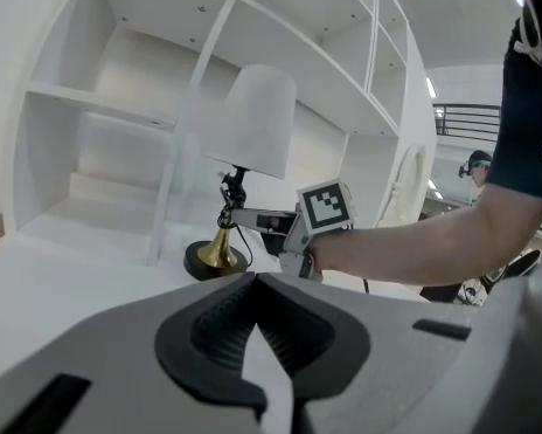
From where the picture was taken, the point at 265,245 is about 320 millimeters away.
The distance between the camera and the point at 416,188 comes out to 1405 millimeters.
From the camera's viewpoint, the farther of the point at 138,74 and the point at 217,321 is the point at 138,74.
